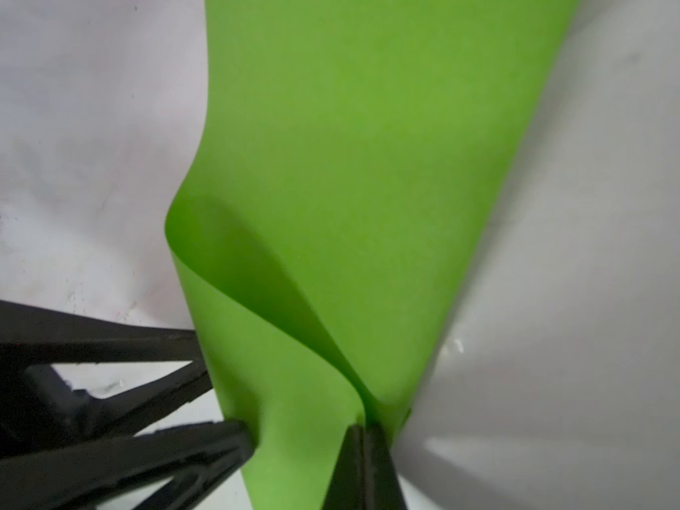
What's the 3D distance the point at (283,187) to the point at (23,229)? 32.7 cm.
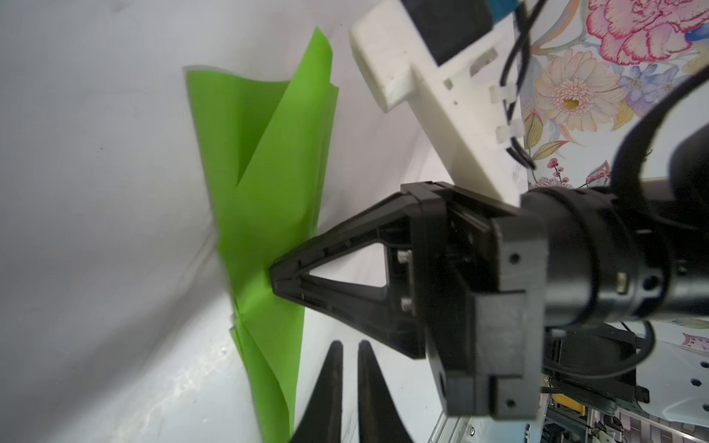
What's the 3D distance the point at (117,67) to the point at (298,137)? 6.9 cm.
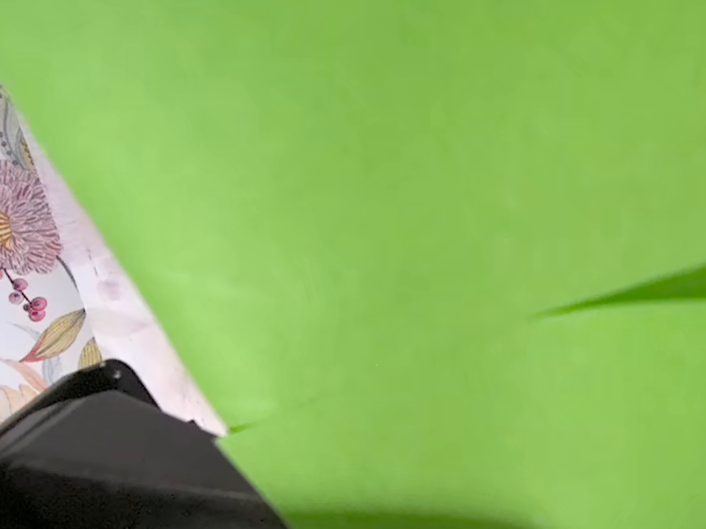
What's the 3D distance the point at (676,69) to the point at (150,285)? 6.0 cm.
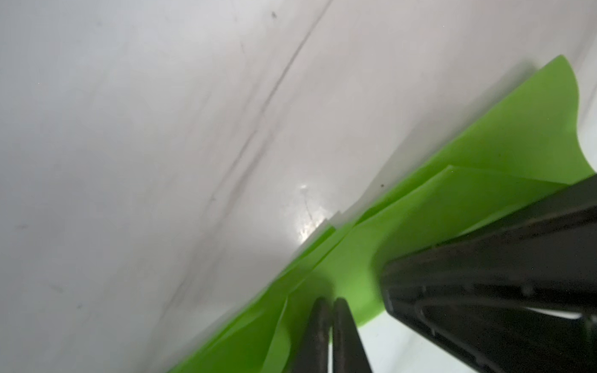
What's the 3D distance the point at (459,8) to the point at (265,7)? 6.5 cm.
